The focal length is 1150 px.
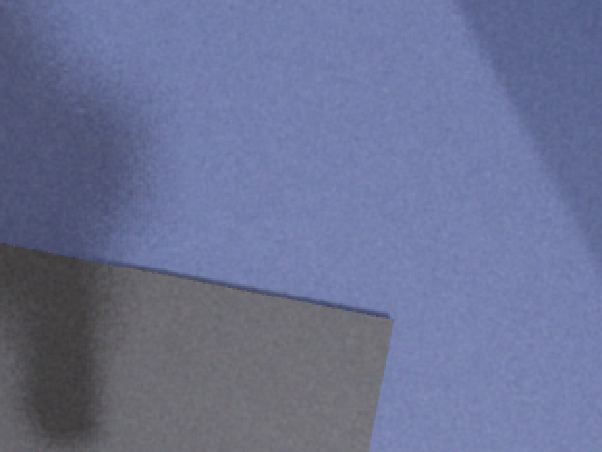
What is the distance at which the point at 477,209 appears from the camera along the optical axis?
0.701 feet

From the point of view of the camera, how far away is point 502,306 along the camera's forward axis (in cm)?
21.4

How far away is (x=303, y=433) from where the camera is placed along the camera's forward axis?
0.679 feet

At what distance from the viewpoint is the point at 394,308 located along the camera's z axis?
0.695ft

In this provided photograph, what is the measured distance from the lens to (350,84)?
212 mm

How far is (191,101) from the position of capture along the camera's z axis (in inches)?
8.24

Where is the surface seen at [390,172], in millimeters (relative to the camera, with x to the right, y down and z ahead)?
(16, -10, 212)

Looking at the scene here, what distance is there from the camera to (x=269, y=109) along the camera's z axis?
0.691 feet

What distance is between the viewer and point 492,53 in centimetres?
21.5

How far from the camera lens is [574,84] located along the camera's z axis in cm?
21.6
